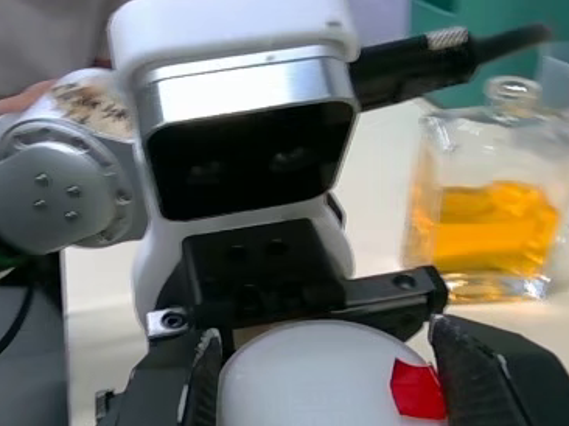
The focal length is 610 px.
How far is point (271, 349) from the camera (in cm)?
11.0
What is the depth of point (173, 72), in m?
0.11
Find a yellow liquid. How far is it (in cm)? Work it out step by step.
Position in the image: (488, 233)
Edges: (409, 215), (545, 259)
Apparent size = √((545 - 409)² + (259 - 215)²) = 143 px
True size ≈ 9.0 cm
Distance from the camera = focal length · true size / apparent size = 610 · 9.0 / 143 = 38.4 cm
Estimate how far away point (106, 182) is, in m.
0.23
